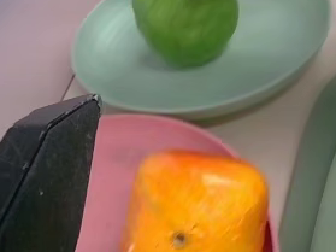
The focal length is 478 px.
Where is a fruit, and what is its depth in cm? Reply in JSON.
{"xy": [192, 226], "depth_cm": 18.8}
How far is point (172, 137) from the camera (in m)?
0.276
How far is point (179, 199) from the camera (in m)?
0.193
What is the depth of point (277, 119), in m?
0.293
